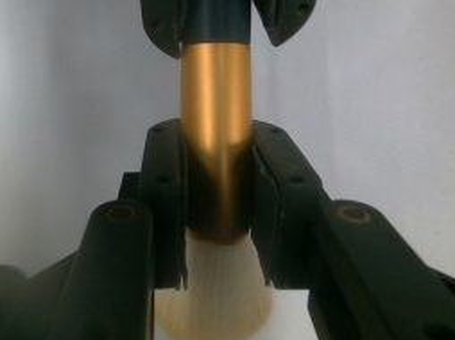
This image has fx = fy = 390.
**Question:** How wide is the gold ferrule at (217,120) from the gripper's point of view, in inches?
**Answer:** 0.5

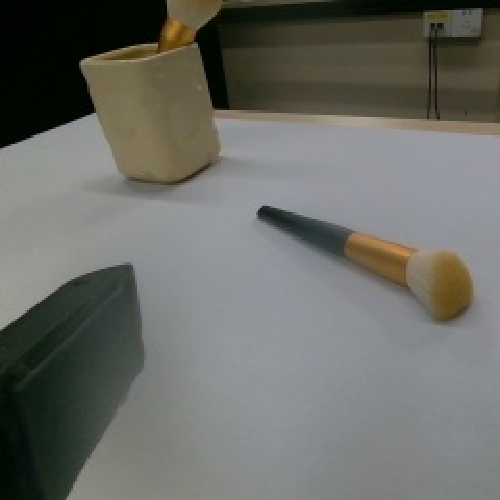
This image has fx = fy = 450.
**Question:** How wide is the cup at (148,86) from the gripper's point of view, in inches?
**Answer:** 3.7

